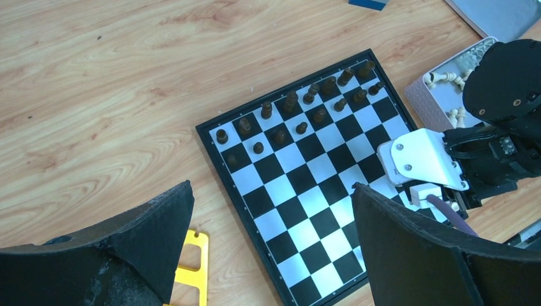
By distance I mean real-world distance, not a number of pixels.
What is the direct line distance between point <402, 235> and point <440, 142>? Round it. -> 21 cm
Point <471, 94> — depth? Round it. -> 20 cm
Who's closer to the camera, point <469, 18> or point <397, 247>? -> point <397, 247>
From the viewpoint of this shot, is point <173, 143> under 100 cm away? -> yes
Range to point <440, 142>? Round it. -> 26 cm
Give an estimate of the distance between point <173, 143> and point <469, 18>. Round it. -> 58 cm
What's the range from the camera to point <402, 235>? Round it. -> 9 cm
